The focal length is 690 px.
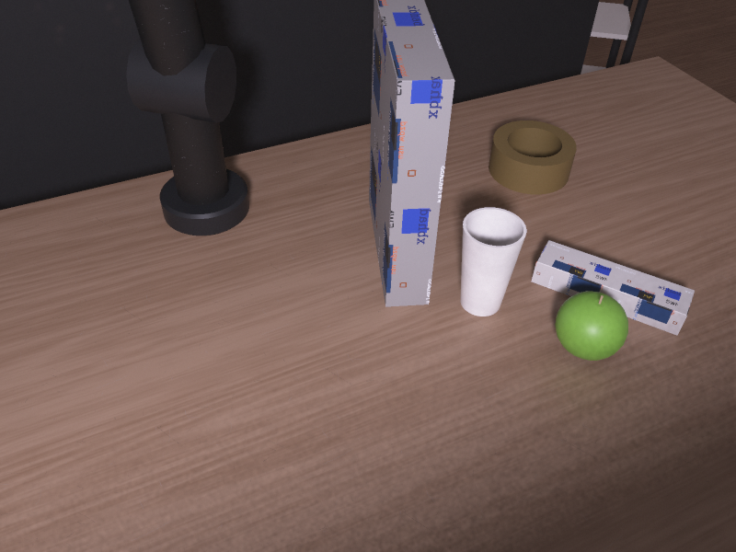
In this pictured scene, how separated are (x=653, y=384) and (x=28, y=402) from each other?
2.110 ft

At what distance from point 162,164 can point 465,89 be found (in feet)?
2.007

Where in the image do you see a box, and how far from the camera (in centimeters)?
(408,146), 65.0 centimeters

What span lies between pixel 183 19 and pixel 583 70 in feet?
4.674

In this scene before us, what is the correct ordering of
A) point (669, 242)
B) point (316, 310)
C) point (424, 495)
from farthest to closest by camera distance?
point (669, 242) → point (316, 310) → point (424, 495)

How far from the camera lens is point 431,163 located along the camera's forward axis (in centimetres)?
66.5

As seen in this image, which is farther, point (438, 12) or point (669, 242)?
point (438, 12)

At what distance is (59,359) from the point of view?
734mm

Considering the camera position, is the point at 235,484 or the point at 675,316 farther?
the point at 675,316

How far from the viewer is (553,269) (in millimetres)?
805

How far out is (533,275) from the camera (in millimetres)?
826

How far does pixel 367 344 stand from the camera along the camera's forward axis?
0.758 meters

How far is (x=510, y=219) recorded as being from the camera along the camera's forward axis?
751 mm

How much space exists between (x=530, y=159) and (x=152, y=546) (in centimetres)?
66.1

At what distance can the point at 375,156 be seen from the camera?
2.695 feet

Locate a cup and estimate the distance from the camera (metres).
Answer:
(488, 260), 0.722 metres

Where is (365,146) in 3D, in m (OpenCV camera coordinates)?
(-0.003, -0.195, 1.040)

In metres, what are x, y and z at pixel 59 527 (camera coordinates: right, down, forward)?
(-0.268, 0.219, 0.600)

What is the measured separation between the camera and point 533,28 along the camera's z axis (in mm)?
1359
